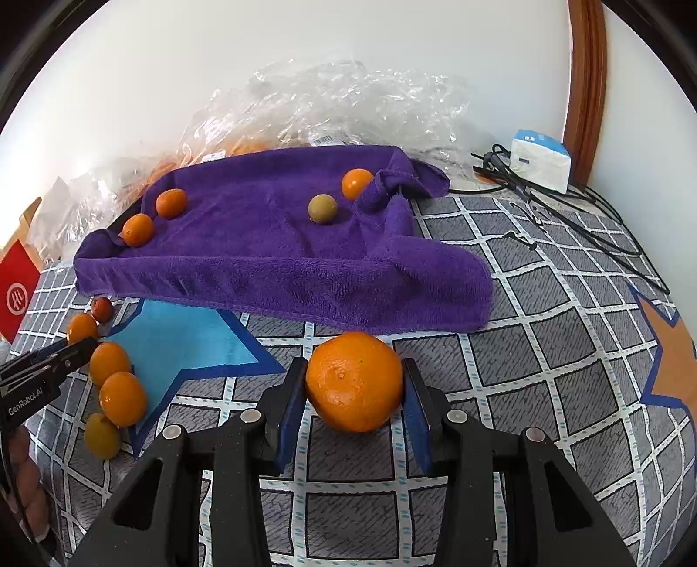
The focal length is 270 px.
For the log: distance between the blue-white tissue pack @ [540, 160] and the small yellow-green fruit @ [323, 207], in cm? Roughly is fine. 30cm
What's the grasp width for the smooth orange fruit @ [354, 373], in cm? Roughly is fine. 4cm
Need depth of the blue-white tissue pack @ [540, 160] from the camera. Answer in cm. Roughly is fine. 26cm
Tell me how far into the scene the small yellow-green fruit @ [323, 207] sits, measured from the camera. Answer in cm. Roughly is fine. 20cm
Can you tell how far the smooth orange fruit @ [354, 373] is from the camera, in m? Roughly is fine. 0.09m
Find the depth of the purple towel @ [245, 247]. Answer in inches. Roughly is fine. 8in
